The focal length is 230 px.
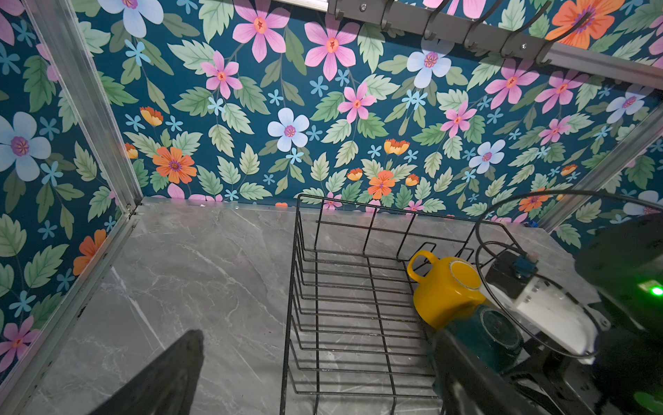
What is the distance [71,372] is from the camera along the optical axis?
0.279m

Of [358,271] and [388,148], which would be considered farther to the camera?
[388,148]

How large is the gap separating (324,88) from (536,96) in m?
0.465

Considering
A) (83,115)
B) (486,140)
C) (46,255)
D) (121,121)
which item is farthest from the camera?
(486,140)

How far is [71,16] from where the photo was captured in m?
0.332

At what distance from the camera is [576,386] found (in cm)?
20.5

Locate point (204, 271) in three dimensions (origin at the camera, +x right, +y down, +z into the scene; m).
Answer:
(-0.237, 0.111, 0.419)

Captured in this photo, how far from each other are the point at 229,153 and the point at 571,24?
68.7 centimetres

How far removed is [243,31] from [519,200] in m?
0.828

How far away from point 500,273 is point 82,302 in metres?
0.588

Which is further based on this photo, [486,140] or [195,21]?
[486,140]

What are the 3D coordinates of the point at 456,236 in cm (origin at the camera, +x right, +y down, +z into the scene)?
(33.5, 7.5, 65.0)

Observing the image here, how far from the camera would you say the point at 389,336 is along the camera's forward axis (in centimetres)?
40.7

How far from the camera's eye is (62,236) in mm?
373

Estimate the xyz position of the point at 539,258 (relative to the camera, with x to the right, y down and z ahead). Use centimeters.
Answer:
(55.7, 12.9, 65.9)

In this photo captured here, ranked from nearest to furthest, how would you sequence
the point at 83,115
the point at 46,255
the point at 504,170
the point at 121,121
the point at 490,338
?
1. the point at 490,338
2. the point at 46,255
3. the point at 83,115
4. the point at 121,121
5. the point at 504,170

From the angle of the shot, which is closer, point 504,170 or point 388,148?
point 388,148

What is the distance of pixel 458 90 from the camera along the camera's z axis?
1.651ft

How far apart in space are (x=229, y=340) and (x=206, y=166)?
34.9 cm

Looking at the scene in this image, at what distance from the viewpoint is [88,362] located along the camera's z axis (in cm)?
29.0

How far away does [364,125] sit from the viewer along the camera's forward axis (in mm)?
518

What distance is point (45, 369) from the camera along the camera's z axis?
281 mm

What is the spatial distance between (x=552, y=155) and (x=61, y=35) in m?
1.031
